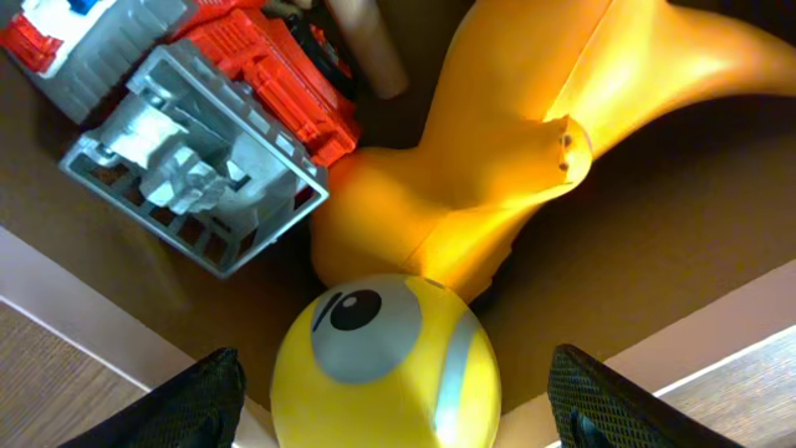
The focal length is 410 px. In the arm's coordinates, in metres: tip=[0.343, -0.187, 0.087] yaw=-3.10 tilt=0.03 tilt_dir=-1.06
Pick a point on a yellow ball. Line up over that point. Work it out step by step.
Yellow ball: pixel (388, 380)
Going straight down, the gripper lands at: (395, 367)
Gap right in the picture ≈ -0.002 m
Gap up in the picture ≈ 0.003 m
Picture right, in the arm's axes = (cos(yaw), sin(yaw)) = (cos(-3.10), sin(-3.10)) = (-0.999, -0.042)
Picture up, in the arm's axes = (-sin(yaw), cos(yaw)) = (0.042, -0.999)
Move = gap right · picture right + gap up · picture up = -0.002 · (-0.999, -0.042) + 0.003 · (0.042, -0.999) = (0.002, -0.003) m
New position = tip + move = (0.343, -0.187) + (0.002, -0.003) = (0.345, -0.190) m
Length of the move = √(0.002² + (-0.003)²) = 0.004 m
Lined up before moving (within 0.02 m)? 0.004 < 0.02, so yes
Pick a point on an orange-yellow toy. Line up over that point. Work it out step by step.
Orange-yellow toy: pixel (567, 70)
Going straight down, the gripper lands at: (395, 367)
Gap right in the picture ≈ 0.040 m
Gap up in the picture ≈ 0.063 m
Picture right, in the arm's axes = (cos(yaw), sin(yaw)) = (cos(-3.10), sin(-3.10)) = (-0.999, -0.042)
Picture up, in the arm's axes = (-sin(yaw), cos(yaw)) = (0.042, -0.999)
Move = gap right · picture right + gap up · picture up = 0.040 · (-0.999, -0.042) + 0.063 · (0.042, -0.999) = (-0.037, -0.065) m
New position = tip + move = (0.343, -0.187) + (-0.037, -0.065) = (0.306, -0.252) m
Length of the move = √((-0.037)² + (-0.065)²) = 0.075 m
Lined up before moving (within 0.02 m)? 0.075 ≥ 0.02, so no
